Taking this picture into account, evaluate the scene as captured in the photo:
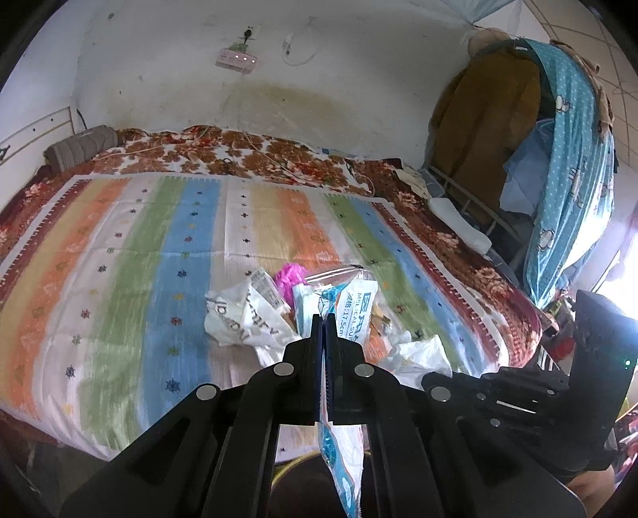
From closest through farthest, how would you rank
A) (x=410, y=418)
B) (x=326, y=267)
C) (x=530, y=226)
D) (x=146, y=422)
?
(x=410, y=418) < (x=146, y=422) < (x=326, y=267) < (x=530, y=226)

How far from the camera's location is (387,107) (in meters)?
1.117

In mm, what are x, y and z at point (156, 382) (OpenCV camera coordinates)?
(-239, 171, 261)

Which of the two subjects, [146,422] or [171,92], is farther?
[171,92]

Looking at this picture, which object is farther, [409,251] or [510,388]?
[409,251]

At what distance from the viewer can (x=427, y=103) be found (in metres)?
1.117

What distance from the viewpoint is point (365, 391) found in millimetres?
71

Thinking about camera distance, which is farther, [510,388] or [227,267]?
[227,267]

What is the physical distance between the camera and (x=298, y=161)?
1063 millimetres

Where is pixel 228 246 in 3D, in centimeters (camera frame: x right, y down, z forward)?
(-21.9, -4.1, 53.8)

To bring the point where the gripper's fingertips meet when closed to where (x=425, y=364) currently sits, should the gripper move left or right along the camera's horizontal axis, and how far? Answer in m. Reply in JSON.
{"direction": "right", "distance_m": 0.071}

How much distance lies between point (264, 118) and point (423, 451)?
1.293m

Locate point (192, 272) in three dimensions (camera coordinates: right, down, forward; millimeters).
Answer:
(-263, 18, 447)

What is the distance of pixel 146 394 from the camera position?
241mm

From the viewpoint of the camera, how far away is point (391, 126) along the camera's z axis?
1.196m

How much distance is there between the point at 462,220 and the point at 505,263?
0.312 m

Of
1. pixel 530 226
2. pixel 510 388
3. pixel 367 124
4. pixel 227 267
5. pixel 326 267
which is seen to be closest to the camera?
pixel 510 388

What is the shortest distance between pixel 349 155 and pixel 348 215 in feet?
1.845

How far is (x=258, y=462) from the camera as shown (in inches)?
1.61

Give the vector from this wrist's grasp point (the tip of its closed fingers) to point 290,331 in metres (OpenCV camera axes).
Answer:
(-0.046, 0.062, 0.207)

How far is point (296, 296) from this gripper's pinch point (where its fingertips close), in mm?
288

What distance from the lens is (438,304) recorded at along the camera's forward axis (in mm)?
604

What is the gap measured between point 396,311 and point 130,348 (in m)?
0.545

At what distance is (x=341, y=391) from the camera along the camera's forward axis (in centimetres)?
7.1

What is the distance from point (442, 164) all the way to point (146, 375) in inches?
62.09

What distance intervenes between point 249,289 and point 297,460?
0.924 ft

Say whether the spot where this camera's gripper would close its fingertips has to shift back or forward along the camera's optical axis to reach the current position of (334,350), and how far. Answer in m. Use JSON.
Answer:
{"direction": "back", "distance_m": 0.041}
